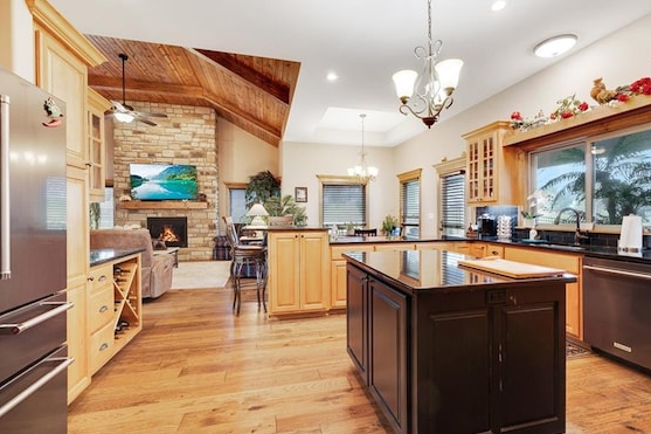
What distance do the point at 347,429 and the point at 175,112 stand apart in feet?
30.4

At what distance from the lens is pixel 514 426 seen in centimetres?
153

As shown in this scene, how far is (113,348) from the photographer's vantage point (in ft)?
9.22

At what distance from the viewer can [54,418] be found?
1.54 metres

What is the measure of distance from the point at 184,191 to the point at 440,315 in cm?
878

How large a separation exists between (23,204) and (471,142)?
16.1ft

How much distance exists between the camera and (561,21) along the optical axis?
110 inches

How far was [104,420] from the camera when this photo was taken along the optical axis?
2.01 metres

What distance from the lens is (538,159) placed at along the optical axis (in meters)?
4.08

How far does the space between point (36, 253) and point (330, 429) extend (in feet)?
5.69

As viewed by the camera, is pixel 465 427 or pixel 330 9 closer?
pixel 465 427

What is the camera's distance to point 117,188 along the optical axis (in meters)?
8.76

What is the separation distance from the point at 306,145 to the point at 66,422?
22.8 ft

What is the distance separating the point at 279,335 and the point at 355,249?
137 centimetres

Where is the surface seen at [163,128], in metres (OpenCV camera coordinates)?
(-4.45, -2.46, 8.89)

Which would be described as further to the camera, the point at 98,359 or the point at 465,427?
the point at 98,359

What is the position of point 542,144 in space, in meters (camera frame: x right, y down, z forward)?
(2.74, -0.91, 3.85)

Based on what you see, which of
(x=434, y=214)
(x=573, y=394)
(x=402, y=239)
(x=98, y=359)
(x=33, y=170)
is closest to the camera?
(x=33, y=170)

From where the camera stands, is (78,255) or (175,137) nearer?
(78,255)

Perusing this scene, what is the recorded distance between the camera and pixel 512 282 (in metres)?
1.48

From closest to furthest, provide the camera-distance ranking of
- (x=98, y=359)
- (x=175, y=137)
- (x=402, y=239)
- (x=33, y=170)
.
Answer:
(x=33, y=170) → (x=98, y=359) → (x=402, y=239) → (x=175, y=137)

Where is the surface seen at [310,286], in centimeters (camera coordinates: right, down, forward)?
(-18, 85, 393)

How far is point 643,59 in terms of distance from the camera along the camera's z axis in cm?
277
